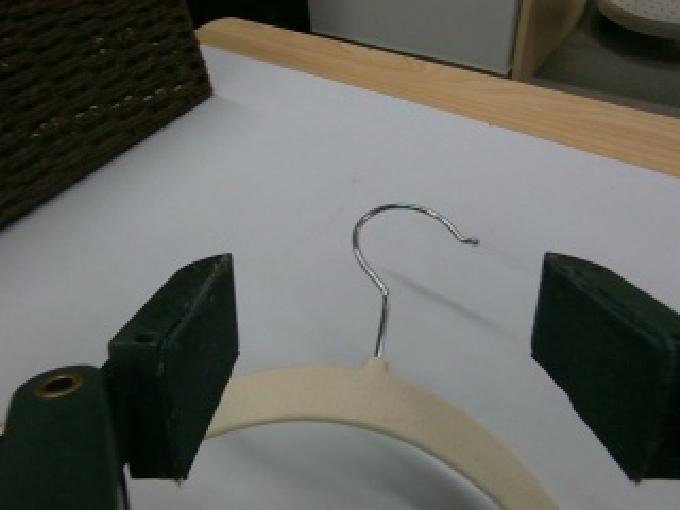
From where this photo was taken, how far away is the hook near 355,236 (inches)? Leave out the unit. 10.3
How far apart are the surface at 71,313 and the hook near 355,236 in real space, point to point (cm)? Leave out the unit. 16.2
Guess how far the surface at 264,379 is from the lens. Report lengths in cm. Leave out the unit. 13.9
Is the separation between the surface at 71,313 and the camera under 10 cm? no
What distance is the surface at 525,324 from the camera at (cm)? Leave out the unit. 21.4
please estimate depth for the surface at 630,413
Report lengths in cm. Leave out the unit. 7.2
